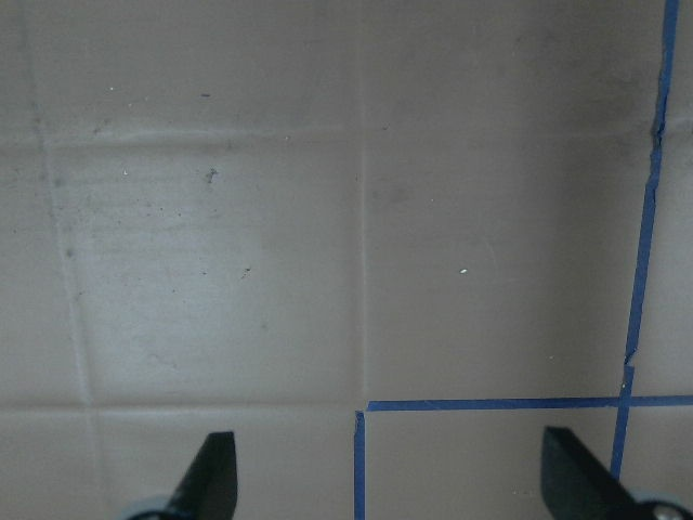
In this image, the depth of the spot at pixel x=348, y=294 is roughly 16.7 inches.
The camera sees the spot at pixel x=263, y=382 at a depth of 17.5 inches.
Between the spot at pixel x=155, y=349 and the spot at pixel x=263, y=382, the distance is 3.9 inches.
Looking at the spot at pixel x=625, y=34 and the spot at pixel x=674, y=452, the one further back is the spot at pixel x=674, y=452.
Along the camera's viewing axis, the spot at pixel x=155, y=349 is 17.2 inches out.
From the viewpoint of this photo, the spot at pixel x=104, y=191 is 16.0 inches away.
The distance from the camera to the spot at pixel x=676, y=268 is 16.4 inches.
